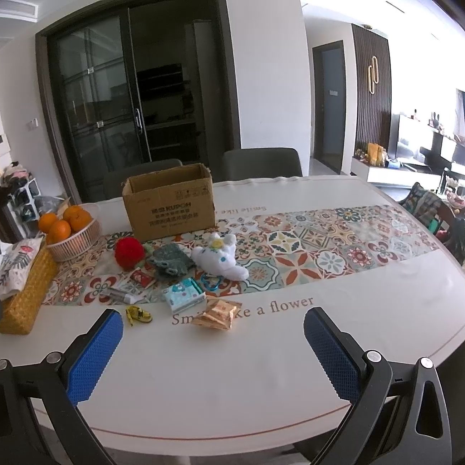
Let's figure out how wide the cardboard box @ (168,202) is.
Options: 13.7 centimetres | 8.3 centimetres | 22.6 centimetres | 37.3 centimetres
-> 22.6 centimetres
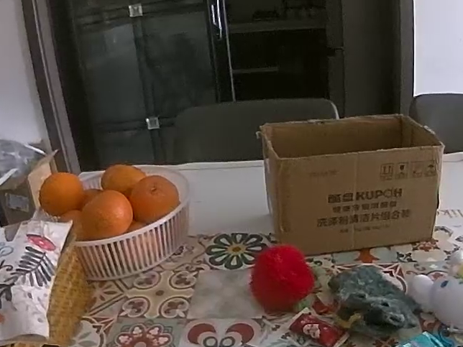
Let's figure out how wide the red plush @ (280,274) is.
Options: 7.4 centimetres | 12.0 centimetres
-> 7.4 centimetres
